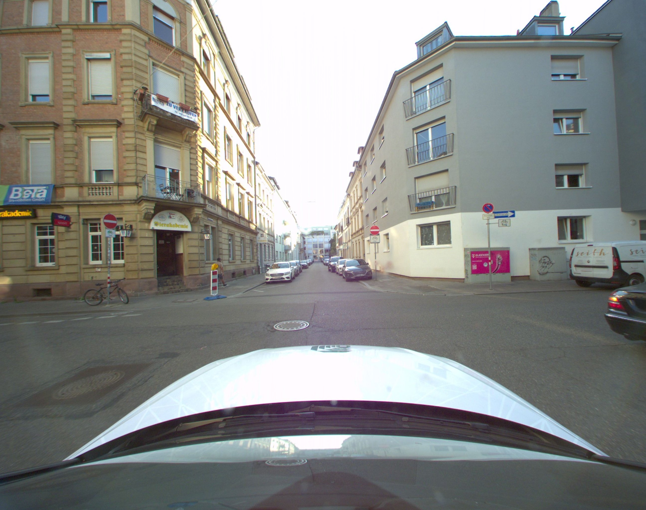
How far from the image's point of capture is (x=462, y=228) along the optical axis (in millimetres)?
11838

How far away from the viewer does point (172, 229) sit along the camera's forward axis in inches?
480

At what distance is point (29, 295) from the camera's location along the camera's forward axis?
11.2 metres

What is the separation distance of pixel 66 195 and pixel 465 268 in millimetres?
19108

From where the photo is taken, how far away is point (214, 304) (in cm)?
890

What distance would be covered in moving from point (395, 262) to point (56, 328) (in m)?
15.4

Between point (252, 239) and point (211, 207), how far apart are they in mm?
10186

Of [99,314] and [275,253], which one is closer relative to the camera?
[99,314]

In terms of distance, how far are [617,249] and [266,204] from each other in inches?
1175

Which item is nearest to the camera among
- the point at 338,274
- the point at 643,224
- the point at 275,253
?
the point at 643,224

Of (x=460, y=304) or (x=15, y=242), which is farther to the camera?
(x=15, y=242)

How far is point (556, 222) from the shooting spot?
12020mm

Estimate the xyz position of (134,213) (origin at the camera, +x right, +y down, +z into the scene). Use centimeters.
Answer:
(-901, -184, 1132)

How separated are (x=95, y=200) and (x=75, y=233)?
179 cm

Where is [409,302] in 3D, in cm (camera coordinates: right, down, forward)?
(255, 152, 753)

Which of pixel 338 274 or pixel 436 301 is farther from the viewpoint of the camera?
pixel 338 274

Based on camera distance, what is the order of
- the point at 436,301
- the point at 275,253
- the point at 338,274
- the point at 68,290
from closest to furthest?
1. the point at 436,301
2. the point at 68,290
3. the point at 338,274
4. the point at 275,253

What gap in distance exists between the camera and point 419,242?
13.4m

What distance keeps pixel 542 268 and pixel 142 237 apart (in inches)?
749

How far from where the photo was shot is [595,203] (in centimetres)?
1213

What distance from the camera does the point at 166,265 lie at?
13.5 meters

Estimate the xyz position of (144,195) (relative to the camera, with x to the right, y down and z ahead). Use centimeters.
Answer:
(-806, -252, 1066)

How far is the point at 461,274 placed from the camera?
468 inches
